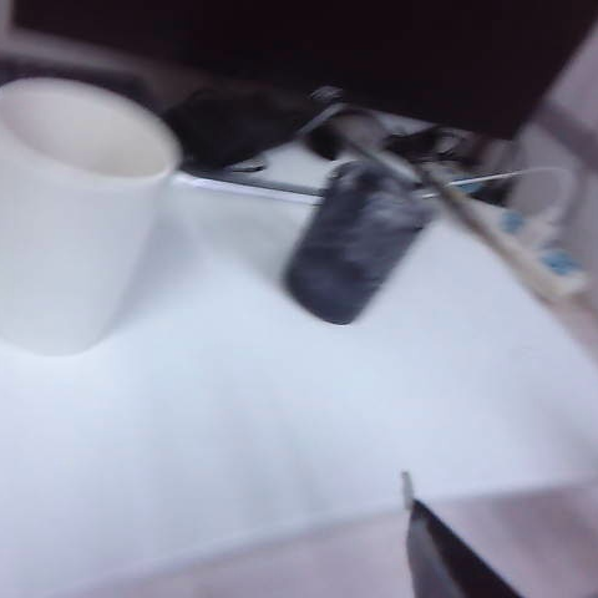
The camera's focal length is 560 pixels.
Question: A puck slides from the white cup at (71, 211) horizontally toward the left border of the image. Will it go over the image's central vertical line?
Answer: no

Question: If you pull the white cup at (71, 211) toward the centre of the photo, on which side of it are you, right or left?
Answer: right

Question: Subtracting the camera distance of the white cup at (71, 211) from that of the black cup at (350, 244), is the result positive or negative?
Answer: positive

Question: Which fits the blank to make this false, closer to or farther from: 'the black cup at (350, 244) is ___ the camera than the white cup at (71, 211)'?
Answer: closer to

